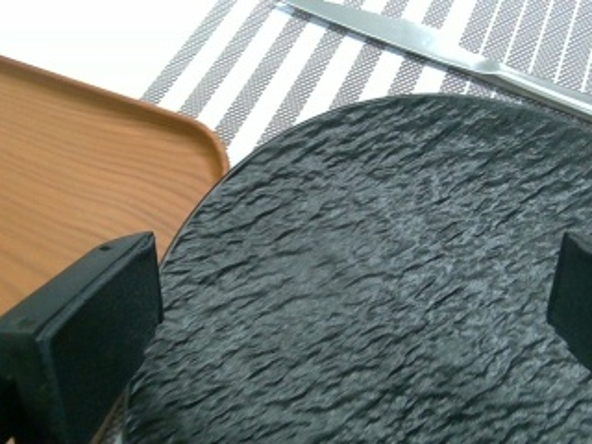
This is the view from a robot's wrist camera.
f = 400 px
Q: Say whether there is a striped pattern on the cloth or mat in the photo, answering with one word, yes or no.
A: yes
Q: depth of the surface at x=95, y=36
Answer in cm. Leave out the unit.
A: 22.5
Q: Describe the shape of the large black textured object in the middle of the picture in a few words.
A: round and flat
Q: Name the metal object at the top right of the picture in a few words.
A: a table knife
